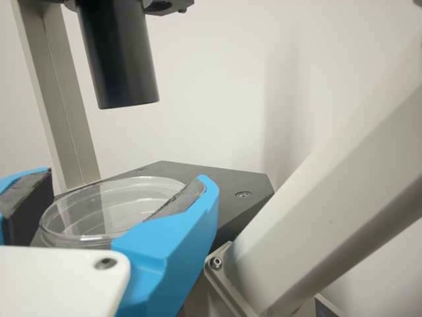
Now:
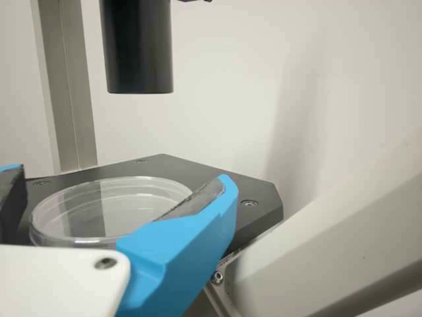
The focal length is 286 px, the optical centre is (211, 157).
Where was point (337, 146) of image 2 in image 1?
[324, 132]
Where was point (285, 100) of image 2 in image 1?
[269, 95]
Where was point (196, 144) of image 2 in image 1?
[192, 148]
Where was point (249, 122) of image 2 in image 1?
[239, 121]
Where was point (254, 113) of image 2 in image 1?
[243, 111]
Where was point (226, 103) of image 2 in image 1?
[215, 105]
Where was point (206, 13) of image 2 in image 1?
[185, 24]
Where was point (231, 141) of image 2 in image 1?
[225, 141]
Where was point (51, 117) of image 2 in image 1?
[51, 140]
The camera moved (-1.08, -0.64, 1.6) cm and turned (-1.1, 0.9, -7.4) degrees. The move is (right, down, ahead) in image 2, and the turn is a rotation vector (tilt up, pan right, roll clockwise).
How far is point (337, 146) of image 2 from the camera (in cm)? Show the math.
Same point in image 1: (324, 132)
Lens distortion: small
With the camera's turn undone = (324, 132) rotated by (1.1, -0.9, 7.4) degrees = (322, 141)
Parallax in x = 322 - 337 = -15 px
Pixels from centre = 322 - 211 = 111 px
Depth = (focal length * move right - pixels from centre * move ahead) / parallax = (286 * (-1.08) - 111 * 1.6) / (-15) = (-308.88 - 177.6) / (-15) = -486.48 / (-15) = 32.4 cm
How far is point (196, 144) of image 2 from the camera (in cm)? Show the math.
Same point in image 1: (192, 148)
Lens distortion: small
With the camera's turn undone = (192, 148) rotated by (1.1, -0.9, 7.4) degrees = (189, 140)
Parallax in x = 189 - 196 = -7 px, too small to triangulate
Estimated depth ≈ 45.7 cm
